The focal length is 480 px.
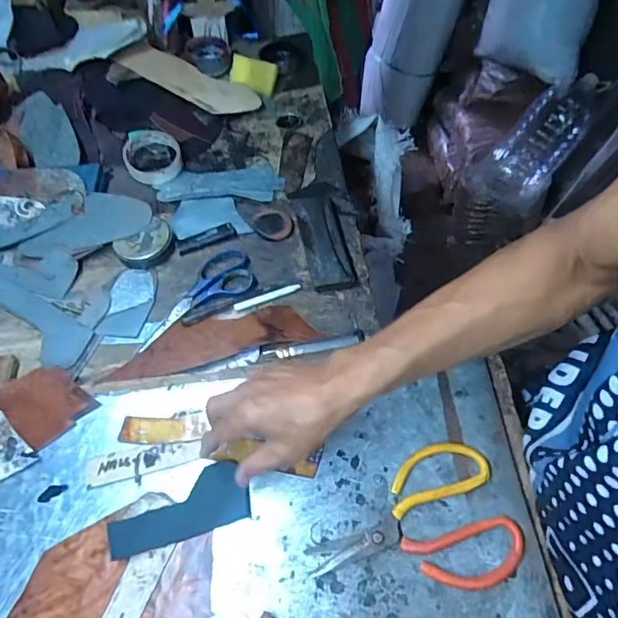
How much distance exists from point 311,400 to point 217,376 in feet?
0.532

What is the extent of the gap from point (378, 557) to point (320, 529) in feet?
0.183

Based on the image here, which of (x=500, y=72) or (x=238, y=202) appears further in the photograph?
(x=500, y=72)

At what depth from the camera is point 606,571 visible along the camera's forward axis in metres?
0.321

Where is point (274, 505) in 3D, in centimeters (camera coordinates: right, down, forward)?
(-3.3, 18.4, 44.8)

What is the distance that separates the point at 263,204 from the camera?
0.695 meters

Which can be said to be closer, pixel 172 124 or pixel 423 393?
pixel 423 393

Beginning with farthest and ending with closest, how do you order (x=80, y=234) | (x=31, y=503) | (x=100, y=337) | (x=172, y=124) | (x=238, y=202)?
1. (x=172, y=124)
2. (x=238, y=202)
3. (x=80, y=234)
4. (x=100, y=337)
5. (x=31, y=503)

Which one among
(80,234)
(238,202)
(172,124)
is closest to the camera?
(80,234)

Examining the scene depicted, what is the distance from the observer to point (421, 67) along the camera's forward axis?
6.414 ft

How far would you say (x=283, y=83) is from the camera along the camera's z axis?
33.52 inches

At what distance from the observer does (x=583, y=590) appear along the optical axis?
0.346 meters

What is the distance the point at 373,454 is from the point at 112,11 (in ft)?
3.100

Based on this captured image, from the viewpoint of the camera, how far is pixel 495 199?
1.617 m

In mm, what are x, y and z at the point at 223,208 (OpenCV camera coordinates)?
(-120, -141, 672)

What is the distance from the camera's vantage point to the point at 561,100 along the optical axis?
1486 mm

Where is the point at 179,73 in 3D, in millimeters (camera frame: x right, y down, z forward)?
(-218, -397, 803)

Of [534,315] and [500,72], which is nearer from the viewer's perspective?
[534,315]

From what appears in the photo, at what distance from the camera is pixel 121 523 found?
435mm

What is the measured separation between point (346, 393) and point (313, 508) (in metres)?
0.131

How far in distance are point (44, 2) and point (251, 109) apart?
0.440m

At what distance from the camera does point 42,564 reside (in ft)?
1.421

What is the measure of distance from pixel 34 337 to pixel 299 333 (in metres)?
0.326
